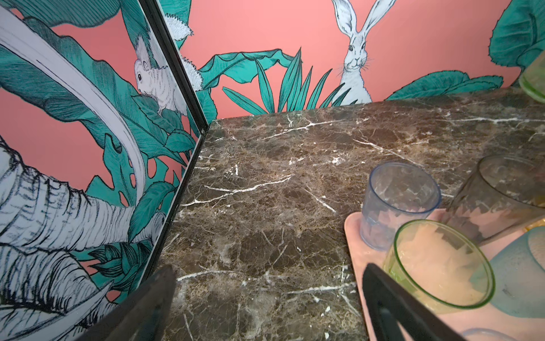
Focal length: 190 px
**What's the length of the vector from the spot at x=62, y=122 to the spot at x=269, y=37 (cm)?**
Just about 49.4 centimeters.

**The spot at x=106, y=56 or the spot at x=269, y=37: which one is nearer the camera?**
The spot at x=106, y=56 is nearer the lens.

**What is the direct line distance between the spot at x=60, y=81 and the spot at x=106, y=56 (cm)?**
approx 11.1 centimeters

**For the log: distance between the spot at x=323, y=137 and the spot at x=275, y=49 (cm)?**
Roughly 27.9 centimeters.

**From where this photo was taken, how far away is the spot at x=62, y=122 (cm)?**
The camera is 29.2 centimeters from the spot at x=62, y=122.

